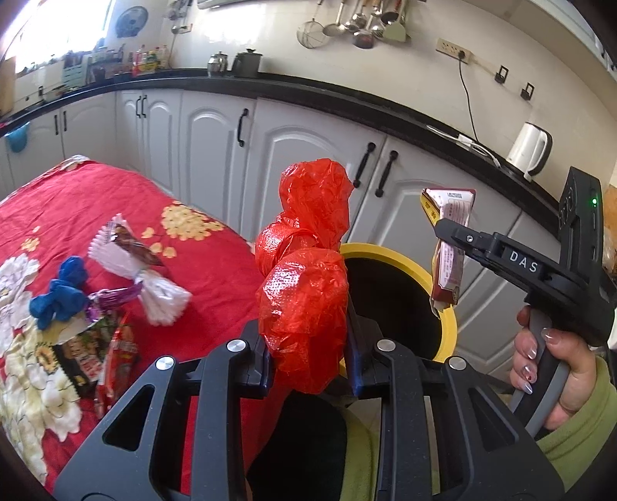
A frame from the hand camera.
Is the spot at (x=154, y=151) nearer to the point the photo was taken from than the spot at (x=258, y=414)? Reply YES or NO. NO
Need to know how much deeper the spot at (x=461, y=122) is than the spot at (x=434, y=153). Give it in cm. 31.5 cm
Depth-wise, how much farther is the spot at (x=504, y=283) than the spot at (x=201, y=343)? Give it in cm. 32.5 cm
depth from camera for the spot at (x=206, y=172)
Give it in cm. 84.4 cm
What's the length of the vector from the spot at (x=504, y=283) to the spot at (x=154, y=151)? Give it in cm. 153.5 cm
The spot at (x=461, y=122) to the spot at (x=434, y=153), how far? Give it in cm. 59.1 cm
